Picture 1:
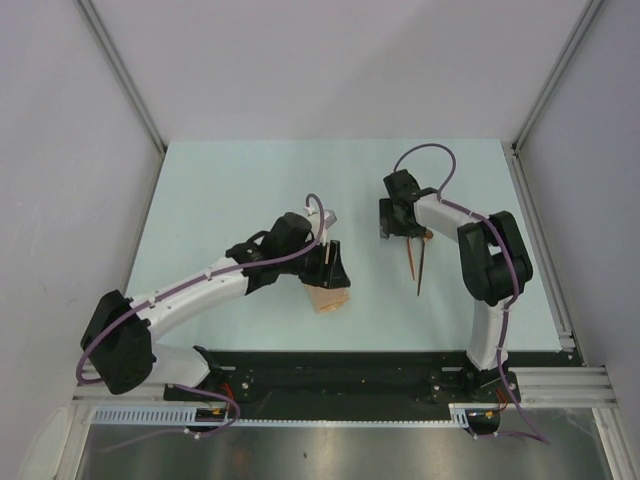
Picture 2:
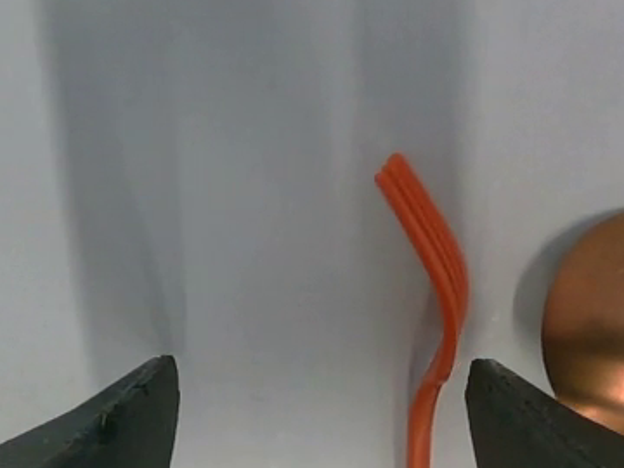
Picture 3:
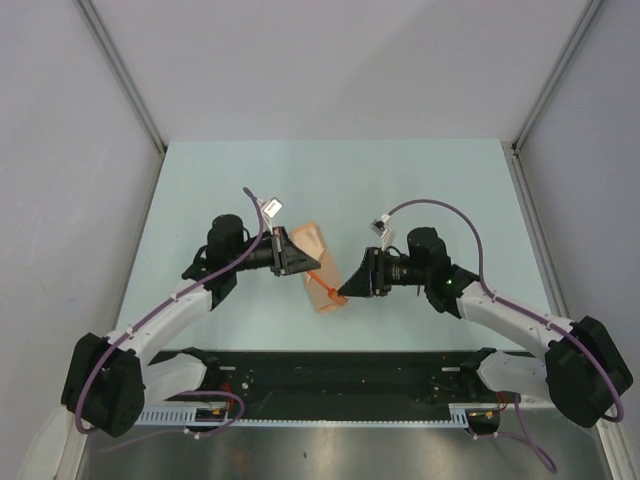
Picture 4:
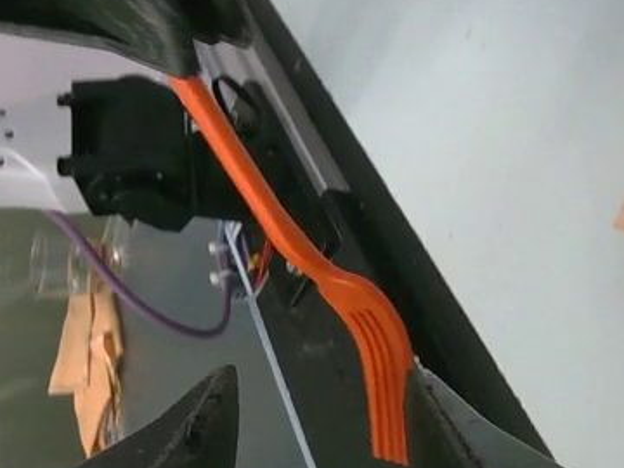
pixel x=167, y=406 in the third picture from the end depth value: 5.4 in
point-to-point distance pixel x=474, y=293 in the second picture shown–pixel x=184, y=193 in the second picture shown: 2.7 in
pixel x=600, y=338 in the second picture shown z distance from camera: 5.7 in
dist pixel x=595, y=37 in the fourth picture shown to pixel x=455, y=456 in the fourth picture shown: 10.0 in
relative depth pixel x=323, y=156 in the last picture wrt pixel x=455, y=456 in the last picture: 15.2 in
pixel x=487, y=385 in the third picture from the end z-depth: 5.1 in
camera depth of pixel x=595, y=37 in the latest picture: 11.5 in
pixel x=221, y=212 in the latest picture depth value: 18.9 in
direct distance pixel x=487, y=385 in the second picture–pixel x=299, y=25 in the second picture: 3.1 in
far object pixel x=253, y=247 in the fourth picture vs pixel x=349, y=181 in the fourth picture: Pixel x=253, y=247 in the fourth picture
